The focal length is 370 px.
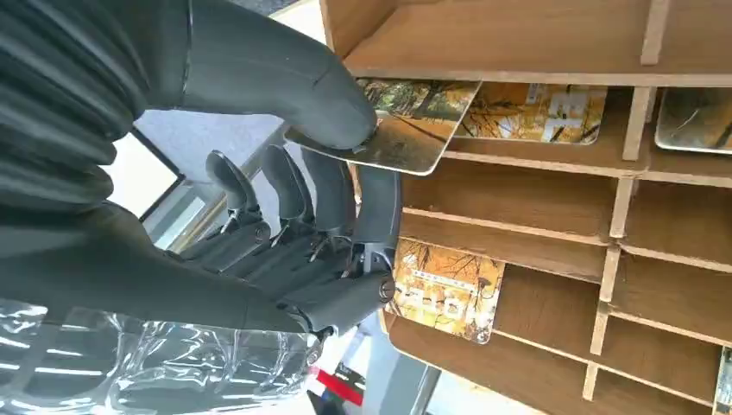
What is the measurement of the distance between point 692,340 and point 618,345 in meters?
0.025

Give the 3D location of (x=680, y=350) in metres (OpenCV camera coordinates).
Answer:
(0.122, 0.054, 0.143)

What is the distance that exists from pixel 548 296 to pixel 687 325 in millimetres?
55

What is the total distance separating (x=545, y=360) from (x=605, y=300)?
0.190 feet

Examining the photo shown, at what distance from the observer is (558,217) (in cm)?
14.7

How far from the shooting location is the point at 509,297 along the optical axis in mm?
184

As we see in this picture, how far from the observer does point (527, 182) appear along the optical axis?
0.162m

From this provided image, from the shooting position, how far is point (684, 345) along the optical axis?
0.144 m

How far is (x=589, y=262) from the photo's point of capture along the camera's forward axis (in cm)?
15.2

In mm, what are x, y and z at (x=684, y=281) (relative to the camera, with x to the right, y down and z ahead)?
(116, 26, 135)

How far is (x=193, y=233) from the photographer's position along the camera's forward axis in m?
1.070

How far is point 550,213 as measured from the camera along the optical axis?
0.490ft

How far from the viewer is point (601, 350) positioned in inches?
5.96

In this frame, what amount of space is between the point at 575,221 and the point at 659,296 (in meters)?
0.039

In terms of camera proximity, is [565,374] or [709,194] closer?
[709,194]
